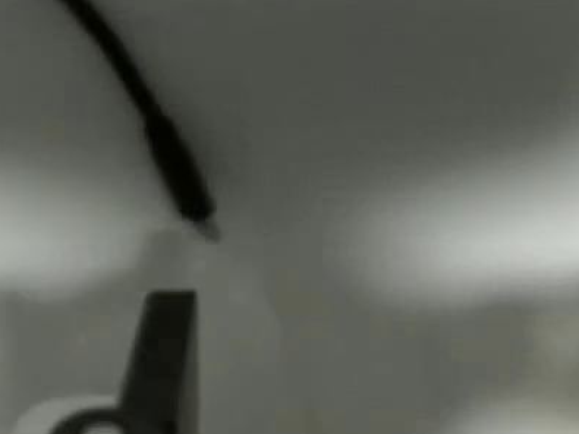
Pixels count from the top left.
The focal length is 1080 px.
From where the picture was taken, the spot at pixel (321, 30) is about 18.6 centimetres away.
Between the spot at pixel (31, 63) and the spot at pixel (276, 293), the distance is 7.1 centimetres.
As far as I can tell, the spot at pixel (54, 8) is 18.3 centimetres from the camera.
Relative to the camera, the spot at pixel (397, 430) is deeper than the spot at pixel (132, 134) by 5.6 centimetres.
From where the picture was taken, the spot at pixel (468, 318) is about 23.3 centimetres away.
The range from the camera to the spot at pixel (31, 63) is 19.0 centimetres.
The spot at pixel (276, 293) lies at roughly 22.8 centimetres from the camera.
